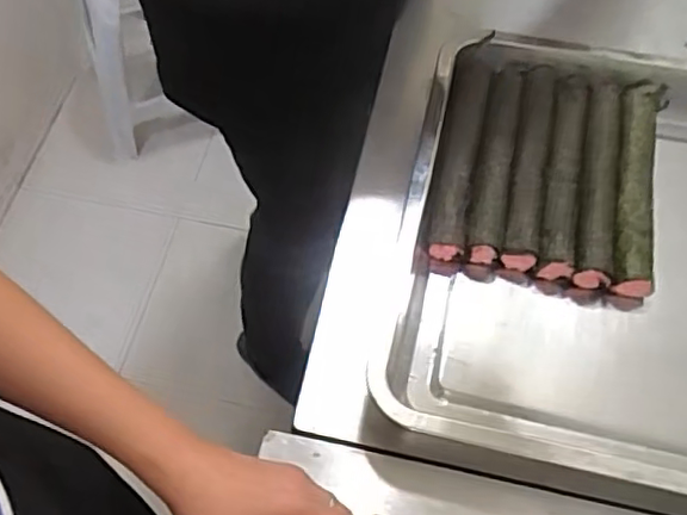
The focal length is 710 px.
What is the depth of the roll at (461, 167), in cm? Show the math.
Endpoints: (474, 47), (440, 262)
True size ≈ 18.7 cm
Size in pixels = √((474 - 440)² + (262 - 47)²) = 218 px
Distance = focal length · true size / size in pixels = 710 · 18.7 / 218 = 60.9 cm
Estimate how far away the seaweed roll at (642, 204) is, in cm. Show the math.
Endpoints: (644, 82), (630, 300)
True size ≈ 18.1 cm
Size in pixels = √((644 - 630)² + (300 - 82)²) = 218 px
Distance = focal length · true size / size in pixels = 710 · 18.1 / 218 = 58.9 cm
